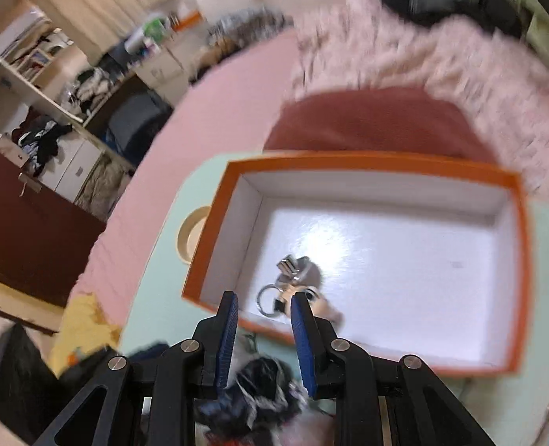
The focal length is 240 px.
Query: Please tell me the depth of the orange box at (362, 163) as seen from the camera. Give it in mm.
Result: Around 158 millimeters.
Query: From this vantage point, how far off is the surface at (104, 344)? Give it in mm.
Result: Looks like 440 millimeters.
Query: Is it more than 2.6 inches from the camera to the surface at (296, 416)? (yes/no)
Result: yes
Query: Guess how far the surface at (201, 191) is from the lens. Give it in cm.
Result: 31.2 centimeters, roughly.
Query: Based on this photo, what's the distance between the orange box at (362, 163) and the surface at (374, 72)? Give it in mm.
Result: It's about 395 millimeters.
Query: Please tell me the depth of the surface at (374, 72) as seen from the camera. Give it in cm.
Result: Somewhere near 40.3 centimeters.
